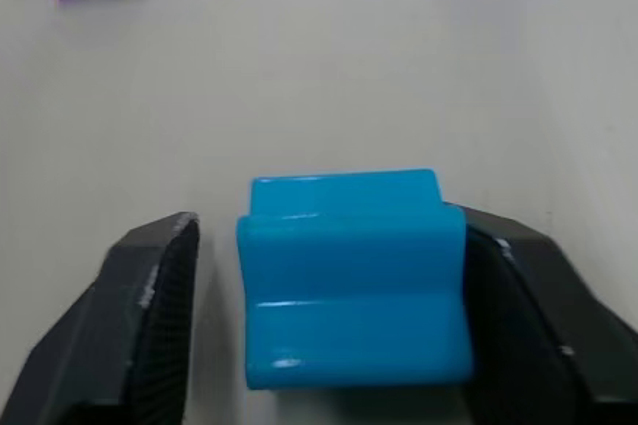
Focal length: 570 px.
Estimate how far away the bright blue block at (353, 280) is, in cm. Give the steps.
Real span ≈ 3.2 cm
Opposite edges: (245, 285), (463, 275)
Span in pixels = sqrt((463 - 245)^2 + (285 - 275)^2) = 218 px
Distance from the camera = focal length * real span / span in pixels = 570 * 3.2 / 218 = 8.4 cm
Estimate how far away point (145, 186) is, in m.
0.12
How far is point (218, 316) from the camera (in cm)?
9.5
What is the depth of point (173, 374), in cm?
8.5
